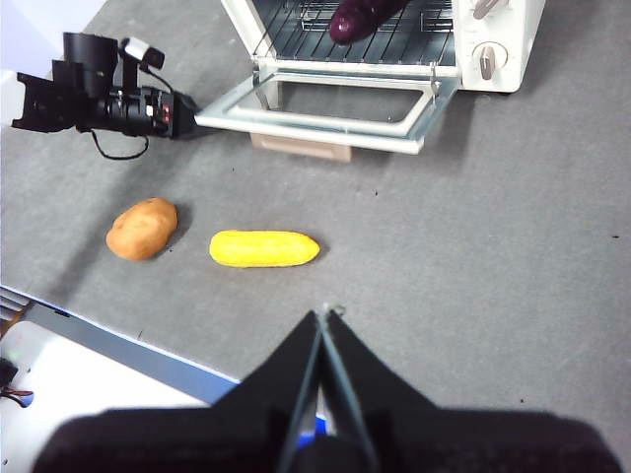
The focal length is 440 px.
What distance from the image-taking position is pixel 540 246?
450 millimetres

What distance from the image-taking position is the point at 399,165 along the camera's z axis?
0.55 m

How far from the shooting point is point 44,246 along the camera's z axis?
2.161ft

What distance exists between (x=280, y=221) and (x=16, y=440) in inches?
15.83

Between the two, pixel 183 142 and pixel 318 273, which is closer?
pixel 318 273

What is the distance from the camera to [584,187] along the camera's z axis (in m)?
0.47

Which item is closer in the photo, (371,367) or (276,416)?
(276,416)

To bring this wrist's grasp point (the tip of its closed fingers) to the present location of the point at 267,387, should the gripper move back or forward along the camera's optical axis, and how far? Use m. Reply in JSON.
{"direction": "back", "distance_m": 0.038}

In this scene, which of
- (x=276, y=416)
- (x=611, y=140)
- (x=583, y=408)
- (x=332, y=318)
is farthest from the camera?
(x=611, y=140)

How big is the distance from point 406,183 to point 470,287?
0.488 feet

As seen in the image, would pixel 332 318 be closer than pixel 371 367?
No

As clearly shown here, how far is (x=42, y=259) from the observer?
2.124ft

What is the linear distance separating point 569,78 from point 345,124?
28.0 centimetres

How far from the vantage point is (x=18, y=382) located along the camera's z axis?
0.55 m

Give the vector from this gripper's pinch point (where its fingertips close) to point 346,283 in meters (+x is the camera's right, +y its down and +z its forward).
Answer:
(0.025, 0.024, 0.370)

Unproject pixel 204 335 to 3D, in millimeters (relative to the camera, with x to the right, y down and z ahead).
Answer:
(-137, 117, 514)

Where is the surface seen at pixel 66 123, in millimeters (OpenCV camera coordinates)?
(-294, -128, 512)

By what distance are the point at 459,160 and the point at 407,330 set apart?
215 mm

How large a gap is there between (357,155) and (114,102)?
30.5 centimetres

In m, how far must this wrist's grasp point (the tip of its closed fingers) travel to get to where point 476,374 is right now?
0.34

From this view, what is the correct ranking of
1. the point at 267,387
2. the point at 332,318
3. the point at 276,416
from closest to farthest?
1. the point at 276,416
2. the point at 267,387
3. the point at 332,318

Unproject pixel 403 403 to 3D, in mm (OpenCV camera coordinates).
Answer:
(15, 31, 81)

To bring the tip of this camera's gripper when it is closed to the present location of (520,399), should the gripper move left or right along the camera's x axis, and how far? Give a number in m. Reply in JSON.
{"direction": "right", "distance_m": 0.172}

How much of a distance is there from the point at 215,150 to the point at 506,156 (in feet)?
1.30

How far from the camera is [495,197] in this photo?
490mm

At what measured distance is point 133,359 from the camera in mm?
530

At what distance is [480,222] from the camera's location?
0.48 m
